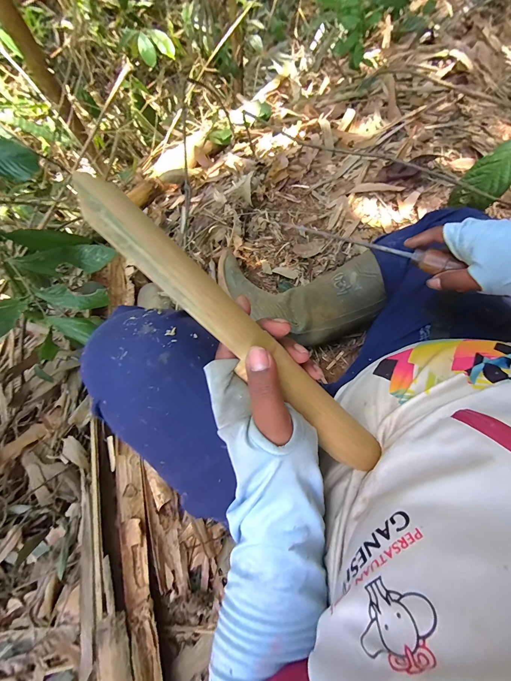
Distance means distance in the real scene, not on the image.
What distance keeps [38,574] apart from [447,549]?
71.5 centimetres

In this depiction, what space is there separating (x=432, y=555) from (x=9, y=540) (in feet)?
2.369

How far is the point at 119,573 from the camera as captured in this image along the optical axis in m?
0.505

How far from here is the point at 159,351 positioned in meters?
0.237

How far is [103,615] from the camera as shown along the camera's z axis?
18.71 inches

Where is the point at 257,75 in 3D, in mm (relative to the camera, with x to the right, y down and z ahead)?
(14, -1798, 1975)

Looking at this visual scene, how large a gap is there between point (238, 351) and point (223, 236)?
2.035 feet

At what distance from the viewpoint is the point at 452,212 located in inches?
18.91

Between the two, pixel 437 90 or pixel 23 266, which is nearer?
pixel 23 266

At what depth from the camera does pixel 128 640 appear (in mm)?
470

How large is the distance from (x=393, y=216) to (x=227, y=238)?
1.369 feet

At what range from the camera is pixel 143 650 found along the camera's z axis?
0.471 m

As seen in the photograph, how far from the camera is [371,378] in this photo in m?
0.307

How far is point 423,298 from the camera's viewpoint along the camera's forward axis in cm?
44.3

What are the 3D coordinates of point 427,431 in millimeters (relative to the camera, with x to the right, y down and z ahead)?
(127, 68, 216)

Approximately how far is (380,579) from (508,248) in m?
0.332

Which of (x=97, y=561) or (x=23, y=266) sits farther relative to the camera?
(x=23, y=266)

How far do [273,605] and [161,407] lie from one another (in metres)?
0.178

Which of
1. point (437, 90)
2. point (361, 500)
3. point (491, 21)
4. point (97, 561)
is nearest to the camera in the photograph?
point (361, 500)

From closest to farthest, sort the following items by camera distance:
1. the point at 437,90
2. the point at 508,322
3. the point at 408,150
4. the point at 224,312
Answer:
the point at 224,312, the point at 508,322, the point at 408,150, the point at 437,90

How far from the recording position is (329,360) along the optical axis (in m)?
0.600

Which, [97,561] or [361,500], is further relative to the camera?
[97,561]

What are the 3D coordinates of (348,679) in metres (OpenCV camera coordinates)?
(0.045, 0.164, 0.141)
